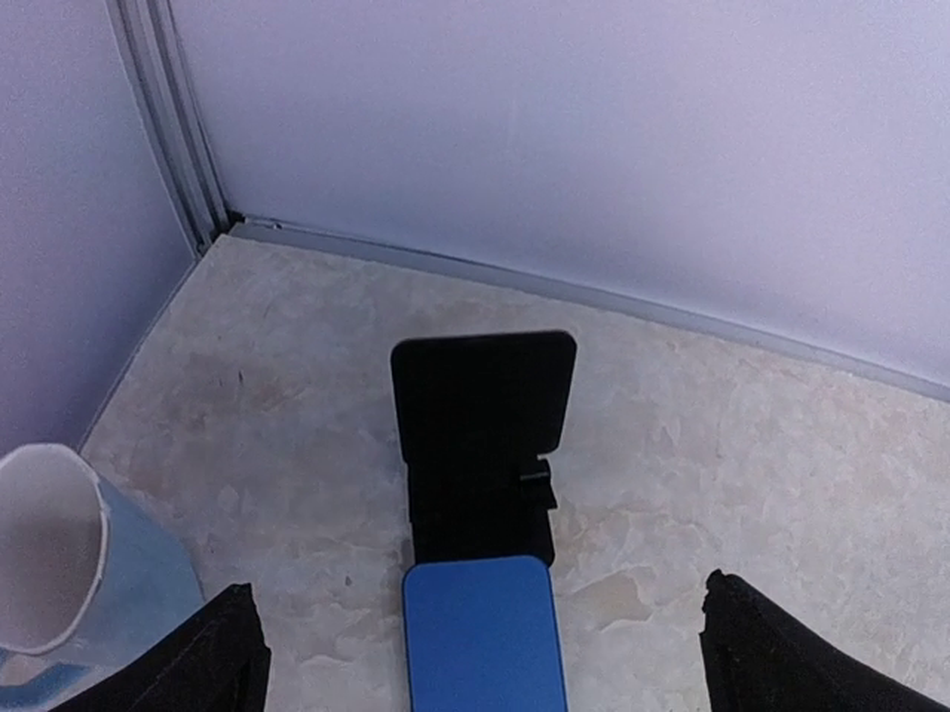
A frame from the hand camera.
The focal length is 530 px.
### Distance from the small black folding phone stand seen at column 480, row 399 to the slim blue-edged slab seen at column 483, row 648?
12.0 centimeters

